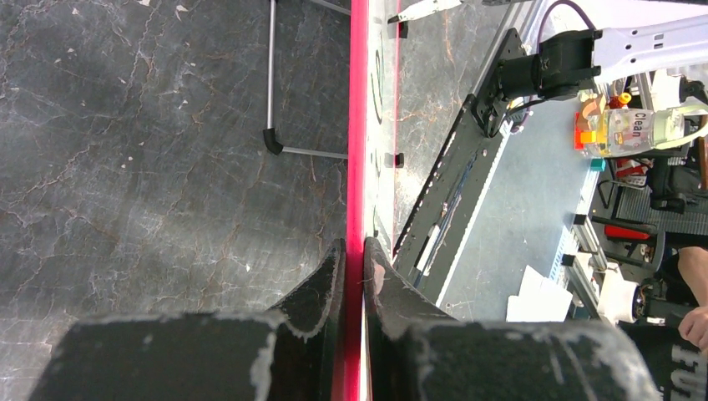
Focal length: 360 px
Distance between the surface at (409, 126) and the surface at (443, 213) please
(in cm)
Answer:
Around 13.9 centimeters.
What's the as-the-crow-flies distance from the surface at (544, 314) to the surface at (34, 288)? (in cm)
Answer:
It's about 83.3 centimeters.
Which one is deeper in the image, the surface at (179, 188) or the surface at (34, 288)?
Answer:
The more distant is the surface at (179, 188).
